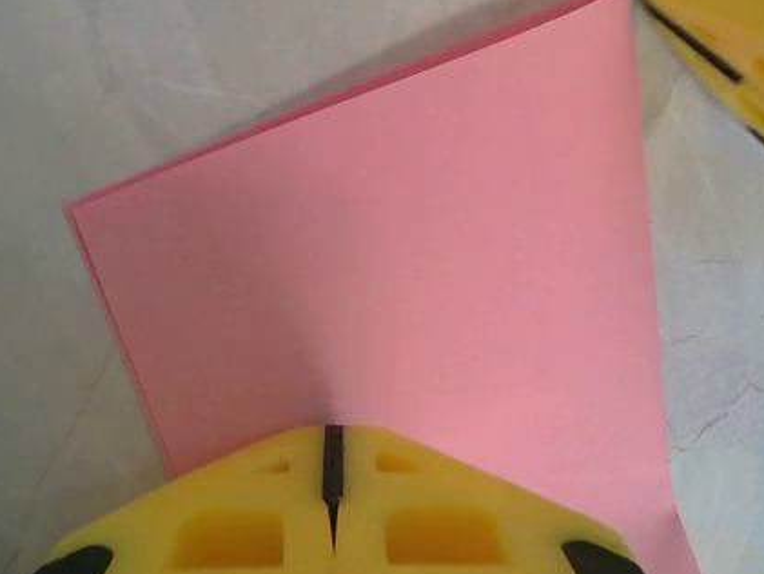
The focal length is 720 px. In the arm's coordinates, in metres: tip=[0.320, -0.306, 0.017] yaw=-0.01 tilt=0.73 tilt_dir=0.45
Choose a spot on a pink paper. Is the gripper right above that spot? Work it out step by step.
Pink paper: at (416, 257)
Spot straight below the gripper: (322, 459)
Offset right in the picture ≈ 0.016 m
Offset up in the picture ≈ 0.025 m
Picture right, in the arm's axes = (cos(yaw), sin(yaw)) = (cos(-0.01), sin(-0.01)) = (1.000, -0.010)
Picture up, in the arm's axes = (-sin(yaw), cos(yaw)) = (0.010, 1.000)
Move = offset right × picture right + offset up × picture up = 0.016 × (1.000, -0.010) + 0.025 × (0.010, 1.000) = (0.016, 0.025) m
Target = tip + move = (0.320, -0.306) + (0.016, 0.025) = (0.336, -0.281) m
Distance to move = √(0.016² + 0.025²) = 0.030 m
Lined up (within 0.02 m)? 0.030 ≥ 0.02, so no
